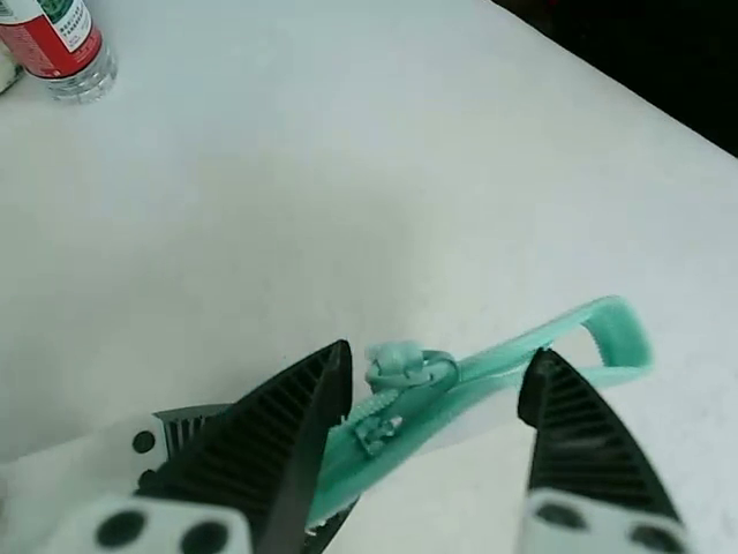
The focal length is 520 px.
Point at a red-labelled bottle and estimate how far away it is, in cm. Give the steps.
Pixel: (52, 39)
Opposite edges: (9, 51), (110, 51)
Span in pixels = 110 - 9 = 101 px
True span ≈ 7.1 cm
Distance = focal length * true span / span in pixels = 520 * 7.1 / 101 = 36.6 cm
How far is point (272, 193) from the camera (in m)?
0.391
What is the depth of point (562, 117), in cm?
42.1
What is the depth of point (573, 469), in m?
0.089
